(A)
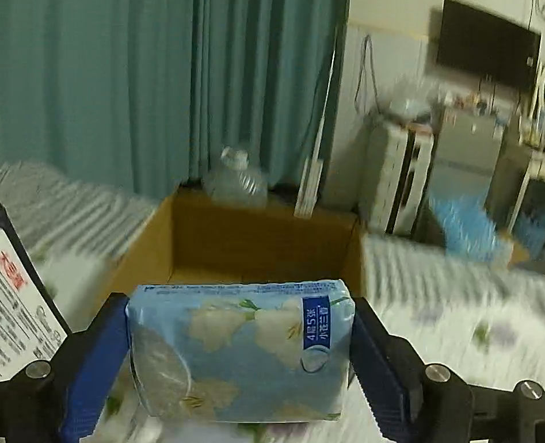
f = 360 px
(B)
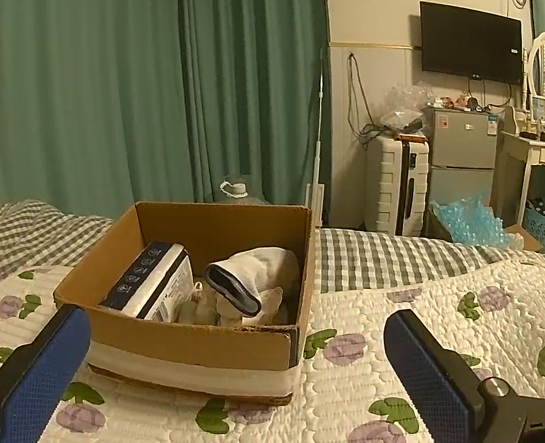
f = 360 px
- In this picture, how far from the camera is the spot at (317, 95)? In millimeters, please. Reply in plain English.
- From the lens, the spot at (317, 95) is about 2081 millimeters away.
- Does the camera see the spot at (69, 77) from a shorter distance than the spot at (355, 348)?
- No
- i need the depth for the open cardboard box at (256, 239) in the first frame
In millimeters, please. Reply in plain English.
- The depth of the open cardboard box at (256, 239) in the first frame is 411 millimeters.
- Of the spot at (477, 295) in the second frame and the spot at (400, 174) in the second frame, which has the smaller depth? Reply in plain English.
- Between the spot at (400, 174) in the second frame and the spot at (477, 295) in the second frame, the nearer to the camera turns out to be the spot at (477, 295) in the second frame.
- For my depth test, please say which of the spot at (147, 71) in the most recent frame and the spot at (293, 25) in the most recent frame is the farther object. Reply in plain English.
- Of the pair the spot at (147, 71) in the most recent frame and the spot at (293, 25) in the most recent frame, the one farther out is the spot at (293, 25) in the most recent frame.
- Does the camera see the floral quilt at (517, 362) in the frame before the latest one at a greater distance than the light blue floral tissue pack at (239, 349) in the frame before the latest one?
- Yes
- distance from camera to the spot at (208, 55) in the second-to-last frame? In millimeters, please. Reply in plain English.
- From the lens, the spot at (208, 55) in the second-to-last frame is about 1964 millimeters away.
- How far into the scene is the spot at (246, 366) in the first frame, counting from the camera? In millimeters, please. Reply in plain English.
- Looking through the camera, the spot at (246, 366) in the first frame is about 91 millimeters away.
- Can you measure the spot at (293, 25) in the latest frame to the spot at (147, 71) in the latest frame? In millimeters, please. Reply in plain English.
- The estimated distance from the spot at (147, 71) in the latest frame to the spot at (293, 25) in the latest frame is 931 millimeters.
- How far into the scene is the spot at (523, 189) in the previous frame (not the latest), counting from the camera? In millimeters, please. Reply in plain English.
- The spot at (523, 189) in the previous frame (not the latest) is at a depth of 1622 millimeters.
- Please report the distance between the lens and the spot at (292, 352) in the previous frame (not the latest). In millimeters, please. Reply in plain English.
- The spot at (292, 352) in the previous frame (not the latest) appears at a camera distance of 92 millimeters.
